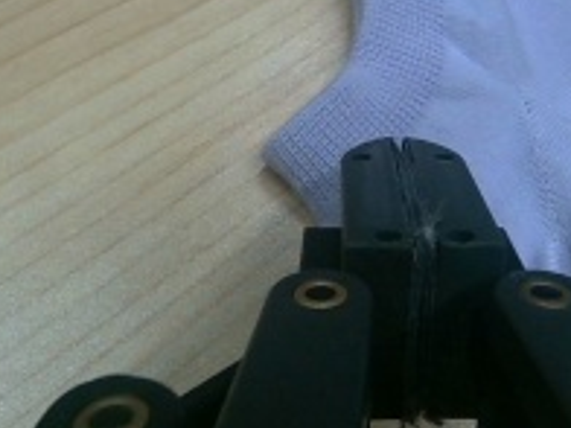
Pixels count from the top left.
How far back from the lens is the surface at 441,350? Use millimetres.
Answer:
77 mm
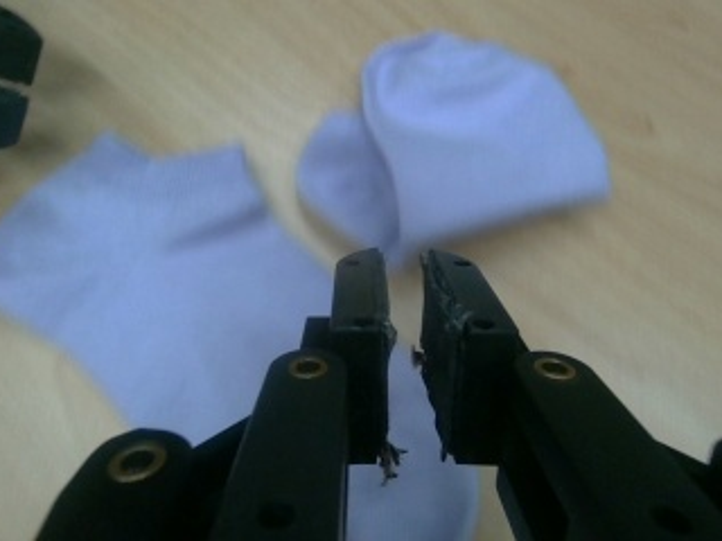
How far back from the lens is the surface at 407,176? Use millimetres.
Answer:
155 mm
